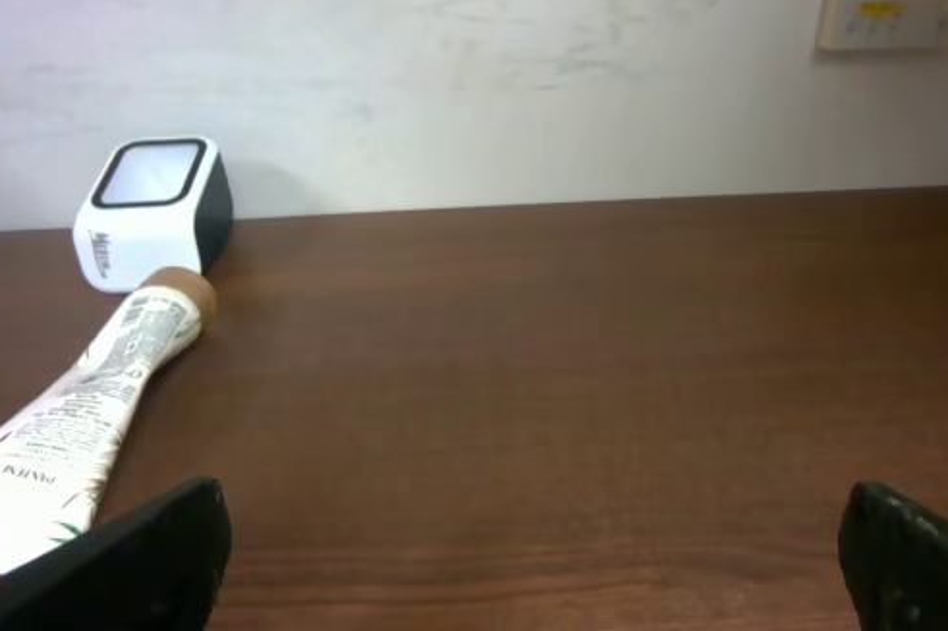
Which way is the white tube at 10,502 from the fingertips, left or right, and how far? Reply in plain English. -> Estimate: 0.237m left.
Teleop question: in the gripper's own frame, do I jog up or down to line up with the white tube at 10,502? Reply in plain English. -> It's down.
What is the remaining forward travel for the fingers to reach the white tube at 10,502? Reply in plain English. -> 0.141m along the approach axis.
